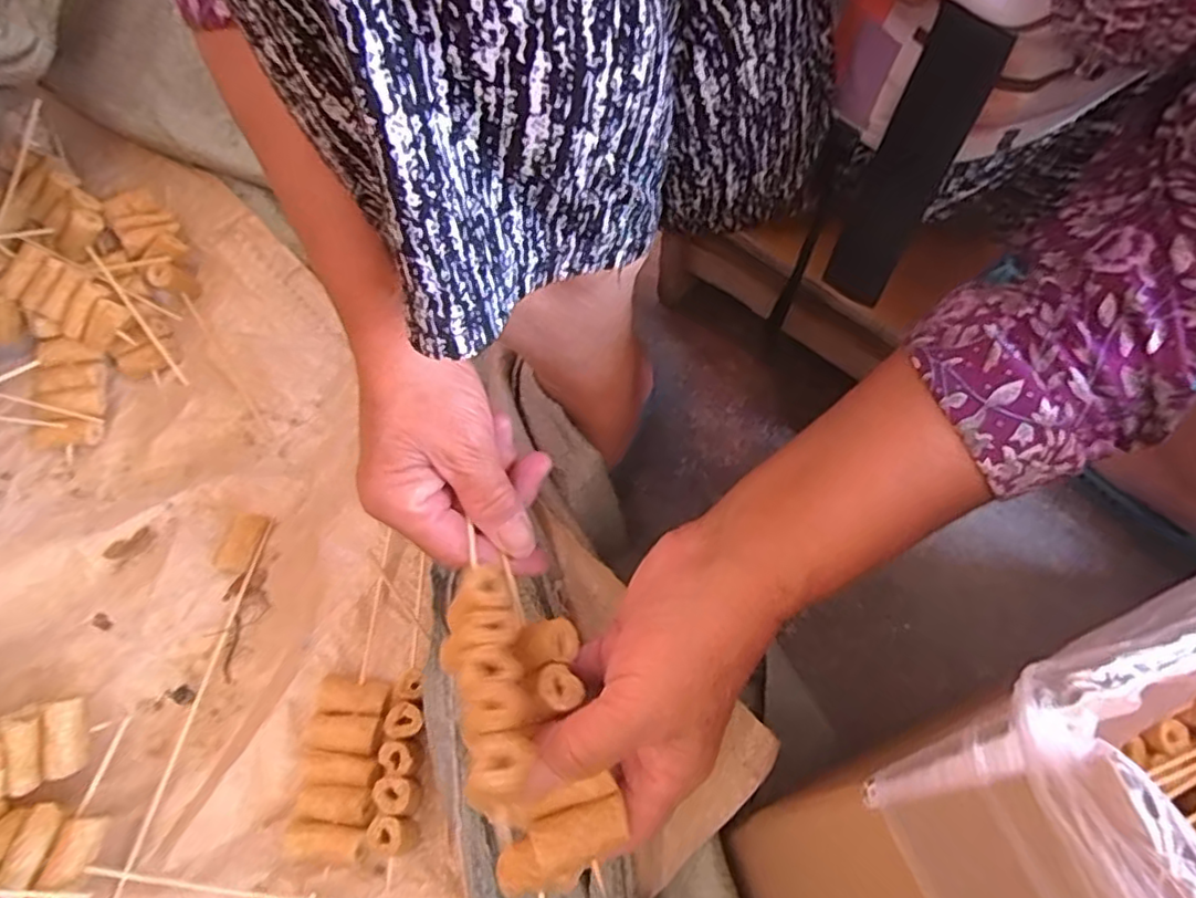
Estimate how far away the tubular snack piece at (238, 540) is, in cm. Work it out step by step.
Edges: (253, 513), (224, 572)
Physical size ≈ 4.3 cm
Size in the image = √((253 - 224)² + (572 - 513)²) = 66 px
Focal length ≈ 690 px
Depth = focal length × physical size / size in the image = 690 × 4.3 / 66 = 45.0 cm
